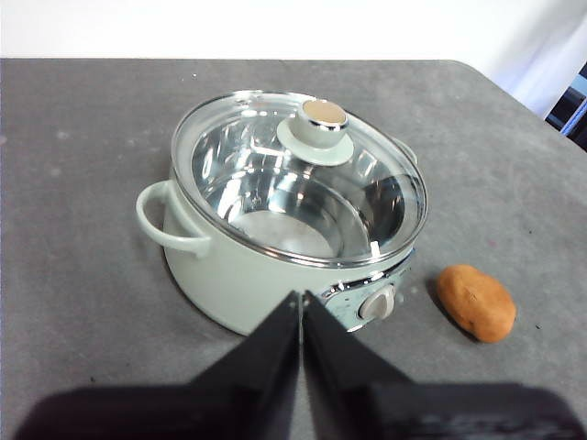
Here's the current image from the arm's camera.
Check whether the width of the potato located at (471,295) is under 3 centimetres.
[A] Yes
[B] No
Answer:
B
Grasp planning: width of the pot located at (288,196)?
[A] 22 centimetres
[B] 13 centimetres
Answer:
A
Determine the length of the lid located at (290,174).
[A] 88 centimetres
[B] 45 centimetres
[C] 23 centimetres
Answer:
C
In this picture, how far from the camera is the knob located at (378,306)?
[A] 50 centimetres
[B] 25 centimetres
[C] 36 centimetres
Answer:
C
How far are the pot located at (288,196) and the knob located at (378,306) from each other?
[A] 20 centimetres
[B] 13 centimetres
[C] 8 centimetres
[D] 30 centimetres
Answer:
A
